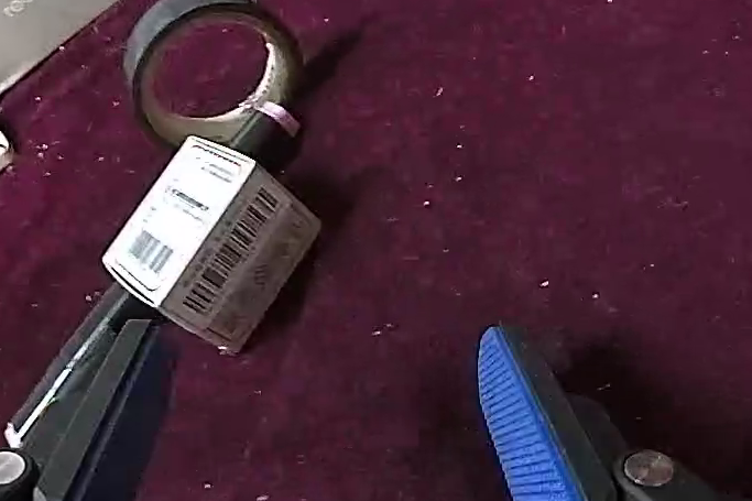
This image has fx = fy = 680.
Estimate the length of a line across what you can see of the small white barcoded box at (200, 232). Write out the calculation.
Physical size ≈ 4.7 cm
Edges: (146, 194), (281, 290)
Size in the image = √((281 − 146)² + (290 − 194)²) = 166 px
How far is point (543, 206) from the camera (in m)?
0.157
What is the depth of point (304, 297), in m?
0.184
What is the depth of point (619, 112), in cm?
15.8
